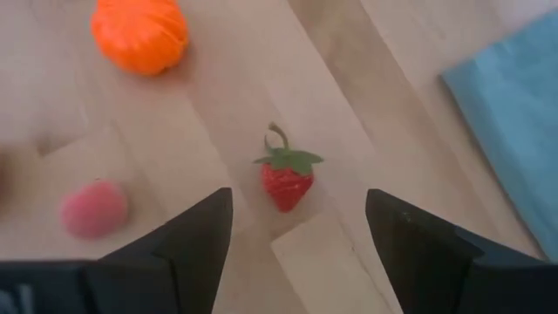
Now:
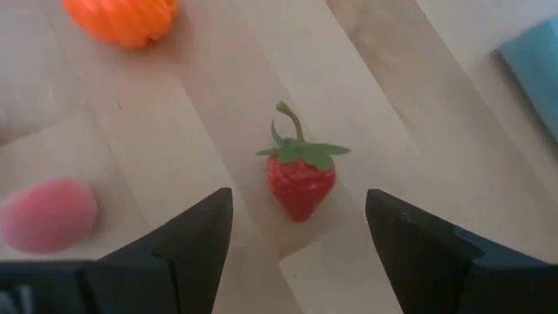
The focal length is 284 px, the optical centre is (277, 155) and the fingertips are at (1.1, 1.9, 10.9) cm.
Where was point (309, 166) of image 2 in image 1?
[294, 172]
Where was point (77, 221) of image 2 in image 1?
[113, 216]
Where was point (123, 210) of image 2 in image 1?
[148, 205]
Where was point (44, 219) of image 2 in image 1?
[92, 214]
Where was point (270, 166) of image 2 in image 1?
[264, 171]
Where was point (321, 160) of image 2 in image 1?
[302, 168]
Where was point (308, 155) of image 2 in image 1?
[293, 163]
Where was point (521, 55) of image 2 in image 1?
[456, 81]
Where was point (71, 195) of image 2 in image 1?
[108, 196]
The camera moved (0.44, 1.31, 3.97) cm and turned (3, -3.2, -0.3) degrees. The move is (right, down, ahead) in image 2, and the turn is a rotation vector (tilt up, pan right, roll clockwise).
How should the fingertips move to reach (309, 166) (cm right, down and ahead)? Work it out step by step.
Match in image 1: (294, 172)
Lens distortion: small
Without the rotation = (294, 172) rotated by (-3, 3.2, 0.3) degrees = (310, 187)
Disparity in y = 187 − 166 = 21 px
Pixels from centre = 187 − 155 = 32 px
Depth = (focal length × move down − pixels from centre × move ahead) / disparity = (284 × 1.31 − 32 × 3.97) / 21 = (372.04 − 127.04) / 21 = 245 / 21 = 11.7 cm
Right of the camera = (x − centre x) × depth / focal length = (309 − 277) × 11.7 / 284 = 1.3 cm
Down from the camera = (y − centre y) × depth / focal length = (166 − 155) × 11.7 / 284 = 0.5 cm
Offset = (right, down, depth) − fingertips = (1.3, 0.5, 11.7) − (1.1, 1.9, 10.9) = (0.2, -1.4, 0.8) cm
Between the fingers? maybe
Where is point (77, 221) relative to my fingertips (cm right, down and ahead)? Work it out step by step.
Match in image 1: (113, 216)
Lens distortion: small
Without the rotation = (113, 216) rotated by (-3, 3.2, 0.3) degrees = (131, 229)
Disparity in x = 131 − 77 = 54 px
Pixels from centre = 131 − 277 = -146 px
Depth = (focal length × move right − pixels from centre × move ahead) / disparity = (284 × 0.44 − (-146) × 3.97) / 54 = (124.96 − (-579.62)) / 54 = 704.58 / 54 = 13.0 cm
Right of the camera ≈ -9.3 cm
Down from the camera ≈ 3.1 cm
Offset = (right, down, depth) − fingertips = (-9.3, 3.1, 13.0) − (1.1, 1.9, 10.9) = (-10.4, 1.2, 2.1) cm
Between the fingers? no
